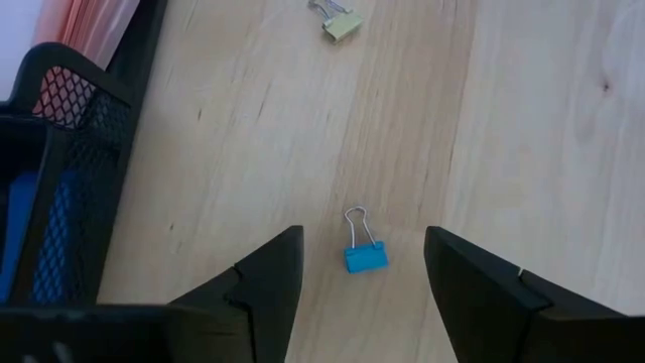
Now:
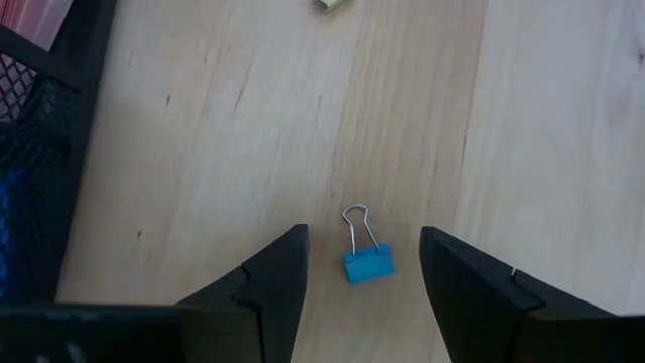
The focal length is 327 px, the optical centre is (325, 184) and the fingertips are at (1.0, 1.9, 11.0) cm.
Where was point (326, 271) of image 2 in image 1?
[330, 261]
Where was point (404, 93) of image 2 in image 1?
[399, 114]
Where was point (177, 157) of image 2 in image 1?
[206, 163]
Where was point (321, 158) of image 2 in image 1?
[328, 166]
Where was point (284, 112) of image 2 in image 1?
[297, 126]
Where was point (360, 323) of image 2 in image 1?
[358, 308]
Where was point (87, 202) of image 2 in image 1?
[131, 202]
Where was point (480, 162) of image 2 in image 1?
[464, 174]
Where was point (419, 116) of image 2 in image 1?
[412, 134]
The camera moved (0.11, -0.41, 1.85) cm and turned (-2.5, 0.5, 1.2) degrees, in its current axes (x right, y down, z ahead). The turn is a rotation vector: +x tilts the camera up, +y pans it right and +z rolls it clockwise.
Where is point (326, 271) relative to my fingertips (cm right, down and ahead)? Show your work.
In image 1: (330, 261)
Lens distortion: small
Without the rotation = (330, 261) rotated by (2.5, -0.5, -1.2) degrees = (329, 246)
Shift in y = 246 - 271 = -25 px
Pixels from centre = 246 - 184 = 62 px
Depth = (focal length * move down - pixels from centre * move ahead) / shift = (327 * (-0.41) - 62 * 1.85) / (-25) = (-134.07 - 114.7) / (-25) = -248.77 / (-25) = 10.0 cm
Right of the camera = (x - centre x) * depth / focal length = (326 - 325) * 10.0 / 327 = 0.0 cm
Down from the camera = (y - centre y) * depth / focal length = (271 - 184) * 10.0 / 327 = 2.7 cm
From the fingertips = (right, down, depth) - fingertips = (0.0, 2.7, 10.0) - (1.0, 1.9, 11.0) = (-1.0, 0.8, -1.0) cm
Would closing now pinch that exact spot? yes
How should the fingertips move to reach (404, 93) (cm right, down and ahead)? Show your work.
In image 1: (399, 114)
Lens distortion: small
Without the rotation = (399, 114) rotated by (2.5, -0.5, -1.2) degrees = (395, 98)
Shift in x = 395 - 404 = -9 px, too small to triangulate
Estimated depth ~ 11.4 cm
Right of the camera = (x - centre x) * depth / focal length = (404 - 325) * 11.4 / 327 = 2.8 cm
Down from the camera = (y - centre y) * depth / focal length = (93 - 184) * 11.4 / 327 = -3.2 cm
From the fingertips = (right, down, depth) - fingertips = (2.8, -3.2, 11.4) - (1.0, 1.9, 11.0) = (1.8, -5.1, 0.4) cm
Would closing now pinch that exact spot? no
